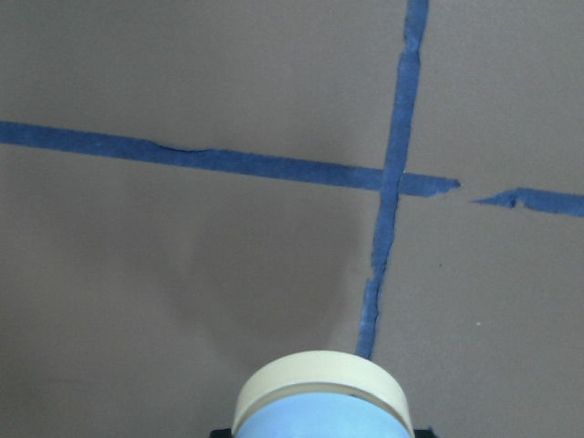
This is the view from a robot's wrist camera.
The tape crossing at [391, 177] lies at roughly 0.197 meters from the camera.
The straight-line distance between the spot at [117, 33] and the tape crossing at [391, 177] is 0.138 meters.
distance from the spot at [146, 360] to the spot at [261, 255] is roughly 0.076 meters
